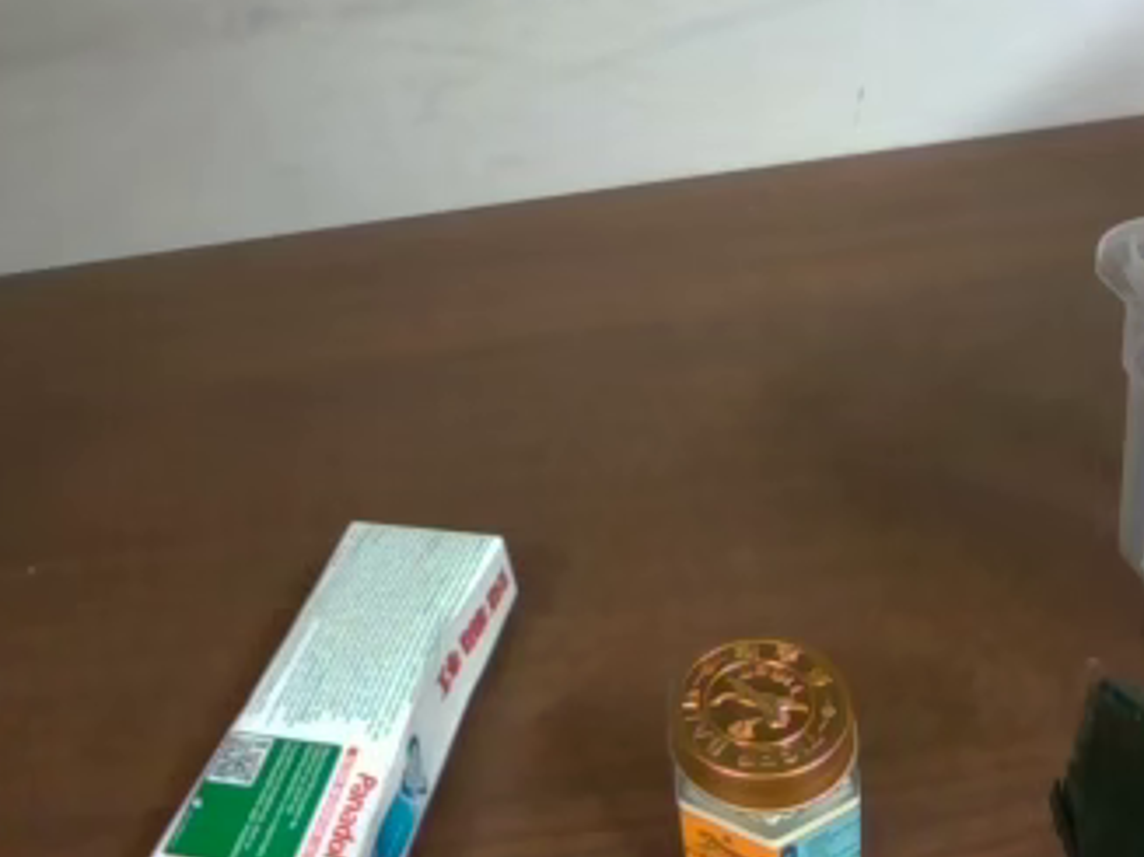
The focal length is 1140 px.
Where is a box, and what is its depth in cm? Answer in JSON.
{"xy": [281, 855], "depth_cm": 25.8}
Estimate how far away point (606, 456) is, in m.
0.41
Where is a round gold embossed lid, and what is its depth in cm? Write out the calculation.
Location: (760, 715)
Edges: (673, 725), (855, 725)
Apparent size = 855 - 673 = 182 px
Physical size ≈ 3.8 cm
Depth = focal length · physical size / apparent size = 1140 · 3.8 / 182 = 23.8 cm
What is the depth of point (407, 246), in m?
0.60
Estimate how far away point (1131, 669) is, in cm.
29.6
